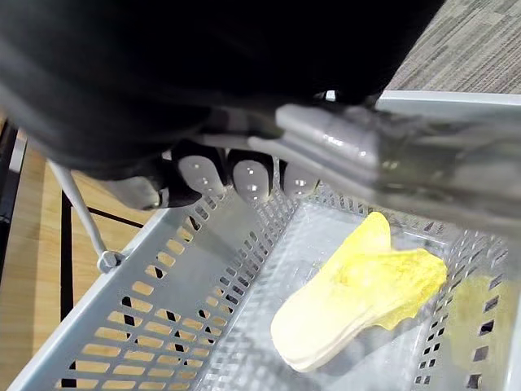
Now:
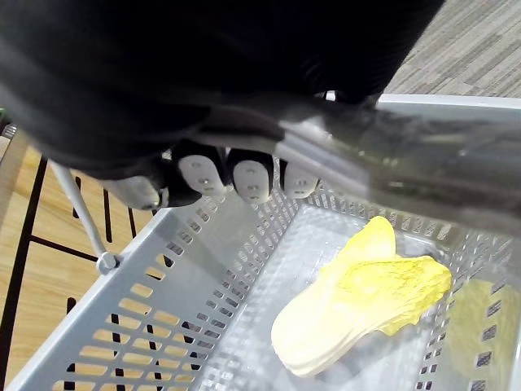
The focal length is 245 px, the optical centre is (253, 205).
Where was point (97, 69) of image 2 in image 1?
on the gripper
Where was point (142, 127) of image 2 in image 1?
on the gripper
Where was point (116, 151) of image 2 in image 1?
on the gripper
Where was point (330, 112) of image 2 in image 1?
on the gripper
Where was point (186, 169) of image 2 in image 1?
on the gripper
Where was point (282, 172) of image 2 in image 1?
on the gripper
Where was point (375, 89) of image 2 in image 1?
on the gripper
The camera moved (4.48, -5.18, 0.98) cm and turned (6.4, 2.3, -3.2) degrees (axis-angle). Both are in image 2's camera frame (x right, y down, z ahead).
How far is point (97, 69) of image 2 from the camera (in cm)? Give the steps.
In image 1: it moves with the camera, so can't triangulate
Depth ≈ 4.6 cm
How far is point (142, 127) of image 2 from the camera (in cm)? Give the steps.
In image 1: it moves with the camera, so can't triangulate
Depth ≈ 5.8 cm
